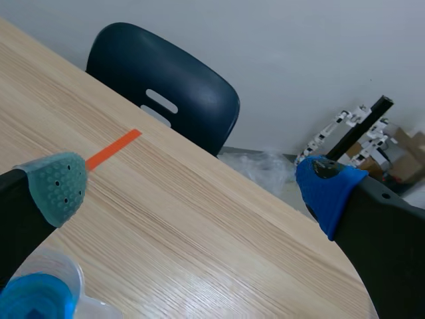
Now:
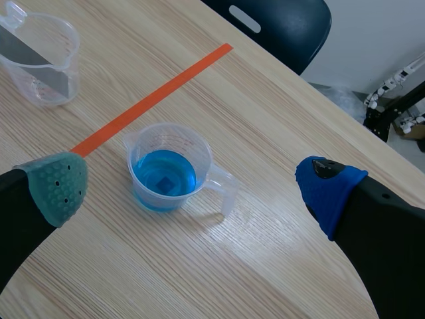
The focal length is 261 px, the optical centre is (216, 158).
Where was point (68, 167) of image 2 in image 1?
on the gripper
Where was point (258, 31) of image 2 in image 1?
[176, 112]
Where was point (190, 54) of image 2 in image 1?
[91, 143]
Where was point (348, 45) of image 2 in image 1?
[270, 115]
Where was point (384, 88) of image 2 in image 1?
[308, 149]
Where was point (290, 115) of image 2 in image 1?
[204, 200]
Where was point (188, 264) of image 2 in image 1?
out of view
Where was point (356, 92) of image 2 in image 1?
[286, 154]
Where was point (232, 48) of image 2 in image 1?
[140, 133]
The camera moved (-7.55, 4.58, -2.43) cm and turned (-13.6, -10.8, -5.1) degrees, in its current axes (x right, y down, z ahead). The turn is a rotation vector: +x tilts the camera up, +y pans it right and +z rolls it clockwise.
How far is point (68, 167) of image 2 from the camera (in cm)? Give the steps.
Match in image 1: it moves with the camera, so can't triangulate
Estimated depth ≈ 9.2 cm
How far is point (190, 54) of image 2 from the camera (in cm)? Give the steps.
Match in image 1: (91, 143)
Lens distortion: small
Corrected for the turn = (91, 143) rotated by (13.6, 10.8, 5.1) degrees = (147, 73)
Shift in x = 147 − 190 = -43 px
Pixels from centre = 147 − 216 = -69 px
Depth = (focal length × move right − pixels from centre × move ahead) ÷ shift = (261 × (-7.55) − (-69) × (-2.43)) ÷ (-43) = (-1970.55 − 167.67) ÷ (-43) = -2138.22 ÷ (-43) = 49.7 cm
